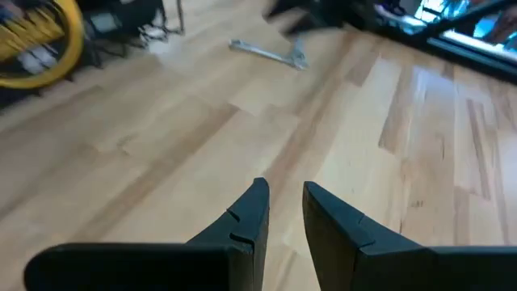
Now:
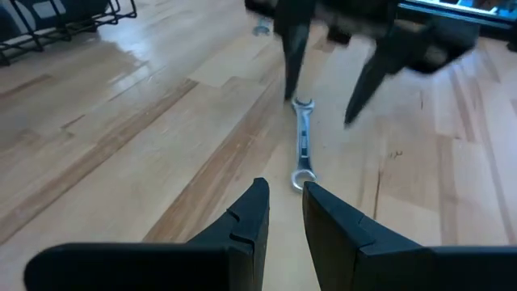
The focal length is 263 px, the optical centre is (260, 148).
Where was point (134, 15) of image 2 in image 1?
[182, 33]
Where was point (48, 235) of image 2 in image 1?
hidden
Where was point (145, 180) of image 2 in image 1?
[194, 208]
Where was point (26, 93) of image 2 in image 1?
[82, 104]
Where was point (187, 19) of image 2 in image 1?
[226, 35]
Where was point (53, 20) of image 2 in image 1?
[109, 33]
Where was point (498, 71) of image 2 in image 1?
out of view
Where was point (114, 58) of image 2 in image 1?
[159, 73]
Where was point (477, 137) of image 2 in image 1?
[492, 192]
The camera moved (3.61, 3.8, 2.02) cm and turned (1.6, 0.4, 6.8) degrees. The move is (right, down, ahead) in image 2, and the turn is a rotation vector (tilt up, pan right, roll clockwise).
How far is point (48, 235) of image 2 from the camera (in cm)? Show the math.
Same point in image 1: hidden, so can't triangulate
Depth ~ 15.8 cm
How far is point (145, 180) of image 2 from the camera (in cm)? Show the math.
Same point in image 1: (194, 208)
Lens distortion: small
Without the rotation = (194, 208) rotated by (-1.6, -0.4, -6.8) degrees = (200, 223)
Shift in x = 200 - 145 = 55 px
Pixels from centre = 200 - 260 = -60 px
Depth = (focal length * move right - pixels from centre * move ahead) / shift = (263 * 3.61 - (-60) * 2.02) / 55 = (949.43 - (-121.2)) / 55 = 1070.63 / 55 = 19.5 cm
